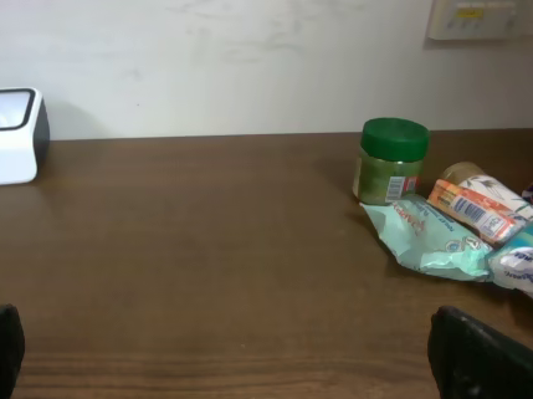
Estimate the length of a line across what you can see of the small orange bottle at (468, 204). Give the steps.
Physical size ≈ 7.4 cm
Endpoints: (436, 183), (512, 234)
Size in the image = √((512 - 436)² + (234 - 183)²) = 92 px
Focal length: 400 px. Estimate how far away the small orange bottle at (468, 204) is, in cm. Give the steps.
Distance from the camera = focal length × physical size / size in the image = 400 × 7.4 / 92 = 32.2 cm
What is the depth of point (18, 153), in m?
0.487
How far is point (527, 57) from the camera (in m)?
0.599
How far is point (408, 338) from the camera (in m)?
0.294
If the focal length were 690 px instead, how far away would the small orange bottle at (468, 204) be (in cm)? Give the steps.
Distance from the camera = focal length × physical size / size in the image = 690 × 7.4 / 92 = 55.5 cm
